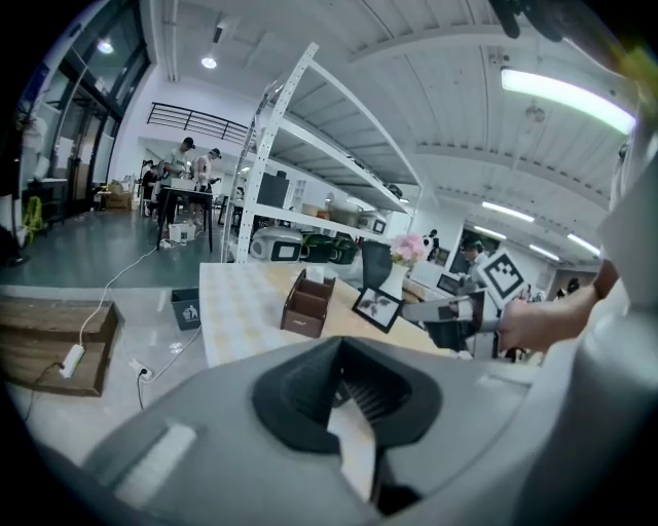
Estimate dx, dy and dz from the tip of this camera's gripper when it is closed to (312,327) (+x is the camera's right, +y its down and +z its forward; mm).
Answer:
(-66, 107, 243)

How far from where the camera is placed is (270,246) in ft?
3.137

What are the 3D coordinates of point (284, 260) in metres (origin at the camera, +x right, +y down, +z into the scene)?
(-0.368, -0.003, 1.065)

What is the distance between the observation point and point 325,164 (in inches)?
42.43

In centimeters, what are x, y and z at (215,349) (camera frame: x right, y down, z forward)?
(-23.7, 17.5, 23.4)

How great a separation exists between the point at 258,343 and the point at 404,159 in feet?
5.891

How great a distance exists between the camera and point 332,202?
5.368ft

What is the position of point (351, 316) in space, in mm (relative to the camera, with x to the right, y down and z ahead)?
(50, 188, 500)

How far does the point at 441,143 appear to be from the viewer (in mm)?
1959

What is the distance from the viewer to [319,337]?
360mm

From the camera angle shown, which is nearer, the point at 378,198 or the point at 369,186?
the point at 369,186

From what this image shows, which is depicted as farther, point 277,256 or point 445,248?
point 445,248

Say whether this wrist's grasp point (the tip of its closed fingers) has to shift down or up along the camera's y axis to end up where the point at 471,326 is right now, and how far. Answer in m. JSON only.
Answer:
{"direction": "down", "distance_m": 0.043}

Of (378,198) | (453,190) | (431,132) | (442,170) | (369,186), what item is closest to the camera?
(369,186)

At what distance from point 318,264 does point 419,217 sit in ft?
15.160

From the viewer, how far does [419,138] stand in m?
2.090

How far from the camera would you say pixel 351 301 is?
0.601 metres

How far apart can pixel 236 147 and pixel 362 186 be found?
560.1cm

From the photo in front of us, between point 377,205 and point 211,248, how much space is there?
235.1cm

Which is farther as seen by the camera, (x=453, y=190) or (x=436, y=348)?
(x=453, y=190)

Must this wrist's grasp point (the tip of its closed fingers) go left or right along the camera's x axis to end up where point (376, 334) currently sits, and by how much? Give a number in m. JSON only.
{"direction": "right", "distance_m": 0.116}

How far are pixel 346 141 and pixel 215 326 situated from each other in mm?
1740

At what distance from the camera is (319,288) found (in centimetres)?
42.9

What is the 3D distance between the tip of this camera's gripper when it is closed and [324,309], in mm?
273

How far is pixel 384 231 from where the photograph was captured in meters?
1.876

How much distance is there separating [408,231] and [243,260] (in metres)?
1.993

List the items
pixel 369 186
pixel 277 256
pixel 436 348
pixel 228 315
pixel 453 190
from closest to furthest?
pixel 228 315 → pixel 436 348 → pixel 277 256 → pixel 369 186 → pixel 453 190
